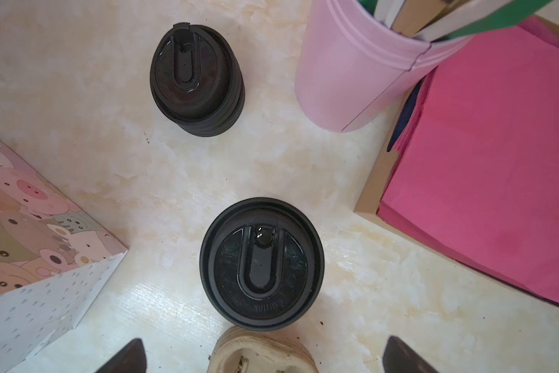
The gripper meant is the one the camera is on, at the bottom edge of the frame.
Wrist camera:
Give the horizontal offset in the image from the fingertips to the magenta-pink napkin at 499,190. [inches] -> 8.8 to the right
How much does the wrist need to advance for the fingertips to be even with the magenta-pink napkin at 499,190 in inches? -> 6.2
